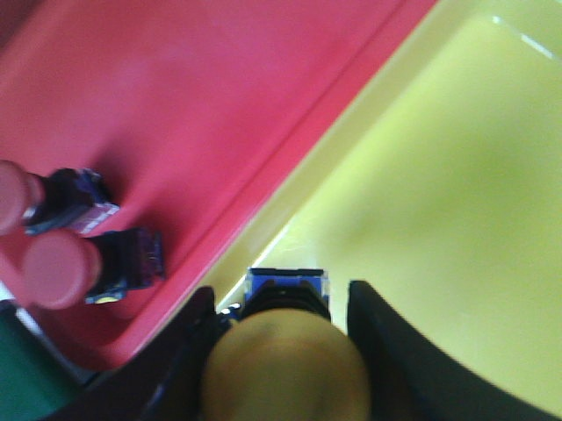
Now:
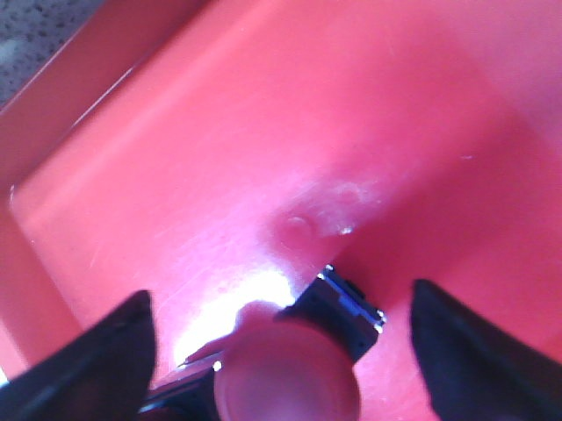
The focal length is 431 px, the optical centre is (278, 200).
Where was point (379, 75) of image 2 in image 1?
out of view
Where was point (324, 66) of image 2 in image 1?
out of view
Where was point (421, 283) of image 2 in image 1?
on the gripper
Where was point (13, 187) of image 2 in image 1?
out of view
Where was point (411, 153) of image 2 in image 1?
[180, 32]
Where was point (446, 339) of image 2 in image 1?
on the gripper
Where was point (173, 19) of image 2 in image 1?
out of view
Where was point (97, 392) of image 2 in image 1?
on the gripper
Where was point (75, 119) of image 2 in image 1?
out of view
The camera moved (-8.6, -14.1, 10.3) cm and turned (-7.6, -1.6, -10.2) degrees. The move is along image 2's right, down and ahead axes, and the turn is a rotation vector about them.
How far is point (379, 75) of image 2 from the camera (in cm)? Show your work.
Same point in image 1: out of view, so can't triangulate
Depth by eye ≈ 17.5 cm
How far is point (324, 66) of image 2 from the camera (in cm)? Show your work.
Same point in image 1: out of view, so can't triangulate
Depth by eye ≈ 18.0 cm
